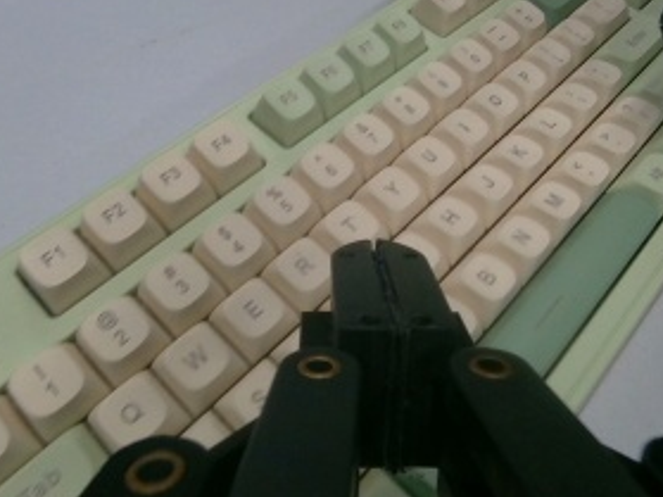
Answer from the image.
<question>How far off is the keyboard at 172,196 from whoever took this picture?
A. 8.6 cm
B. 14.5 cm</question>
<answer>B</answer>
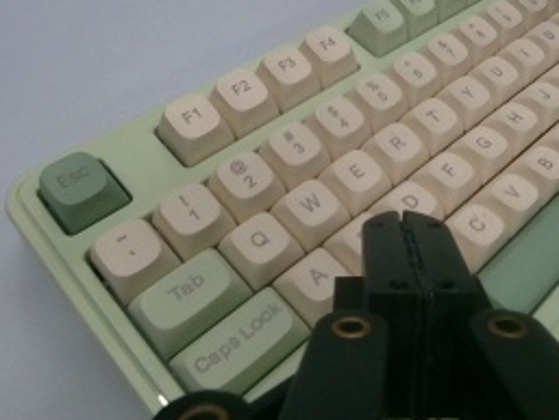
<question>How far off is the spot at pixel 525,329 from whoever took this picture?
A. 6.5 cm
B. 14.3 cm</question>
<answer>A</answer>
